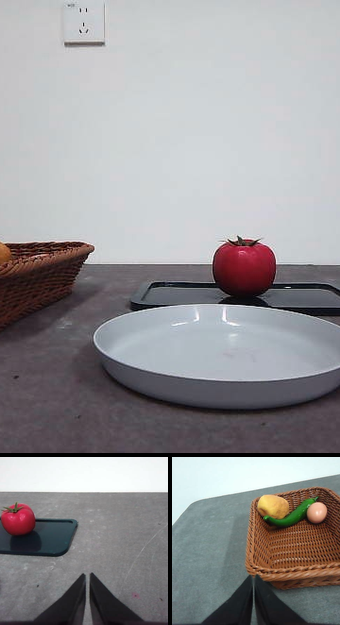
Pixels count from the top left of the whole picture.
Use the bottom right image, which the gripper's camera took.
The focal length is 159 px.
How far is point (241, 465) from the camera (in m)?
0.65
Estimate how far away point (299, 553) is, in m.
0.30
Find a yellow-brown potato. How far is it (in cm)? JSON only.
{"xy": [273, 506], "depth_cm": 34.5}
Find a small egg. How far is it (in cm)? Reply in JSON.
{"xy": [316, 512], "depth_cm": 34.6}
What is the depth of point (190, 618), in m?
0.23
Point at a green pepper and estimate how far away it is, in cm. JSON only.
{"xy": [293, 516], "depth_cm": 36.8}
